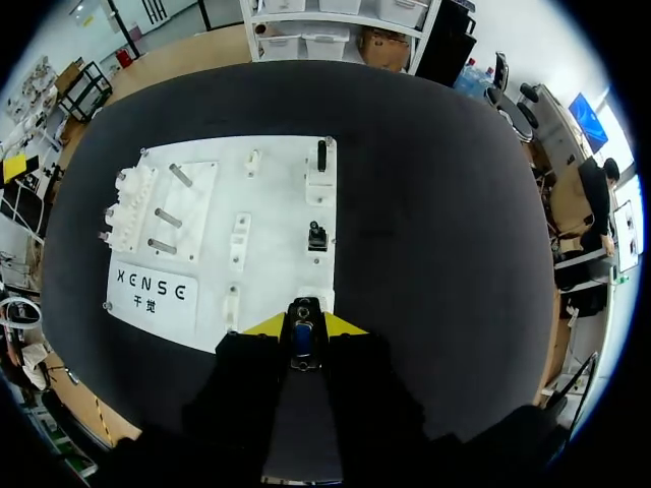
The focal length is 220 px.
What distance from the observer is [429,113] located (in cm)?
27.7

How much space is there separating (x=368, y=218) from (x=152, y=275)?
0.254 m

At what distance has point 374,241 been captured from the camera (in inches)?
8.62

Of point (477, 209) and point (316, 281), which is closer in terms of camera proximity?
point (316, 281)

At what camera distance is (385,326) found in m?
0.196

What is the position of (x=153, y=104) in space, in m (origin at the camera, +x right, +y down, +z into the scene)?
(-0.329, -0.274, 0.283)

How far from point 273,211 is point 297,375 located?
0.169 m

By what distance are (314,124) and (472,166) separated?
0.247 meters

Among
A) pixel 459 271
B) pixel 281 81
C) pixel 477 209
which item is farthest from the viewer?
pixel 281 81

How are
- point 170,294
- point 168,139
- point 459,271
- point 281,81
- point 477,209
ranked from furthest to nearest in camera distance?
point 281,81
point 168,139
point 477,209
point 459,271
point 170,294

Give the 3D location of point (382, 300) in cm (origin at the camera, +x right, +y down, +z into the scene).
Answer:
(7.0, 6.4, 20.3)

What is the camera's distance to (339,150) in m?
0.247

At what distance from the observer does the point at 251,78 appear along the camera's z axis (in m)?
0.290

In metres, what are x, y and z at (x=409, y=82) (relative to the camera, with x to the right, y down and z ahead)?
(0.181, -0.293, 0.299)

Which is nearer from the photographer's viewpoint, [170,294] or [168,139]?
[170,294]

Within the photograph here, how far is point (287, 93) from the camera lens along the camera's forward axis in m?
0.277

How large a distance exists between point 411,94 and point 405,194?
0.220 meters

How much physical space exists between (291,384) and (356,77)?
452mm

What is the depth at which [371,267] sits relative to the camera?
212mm

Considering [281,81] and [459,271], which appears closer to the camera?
[459,271]

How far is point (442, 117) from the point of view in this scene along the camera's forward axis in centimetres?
27.7

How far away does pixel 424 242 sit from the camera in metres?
0.220

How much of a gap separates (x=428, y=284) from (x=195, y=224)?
0.261 m
